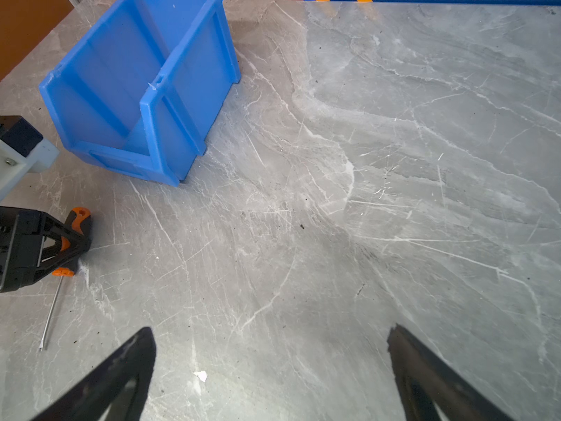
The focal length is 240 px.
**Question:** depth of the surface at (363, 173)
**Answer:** 28.5 centimetres.

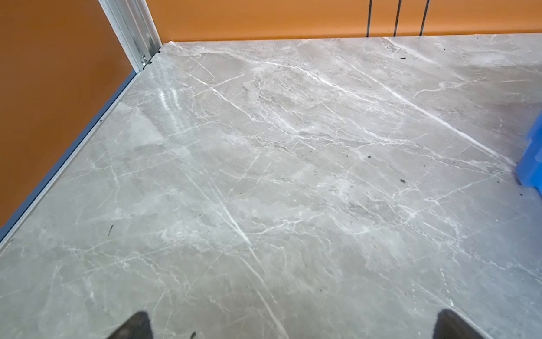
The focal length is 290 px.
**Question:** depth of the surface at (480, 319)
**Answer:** 15.4 centimetres.

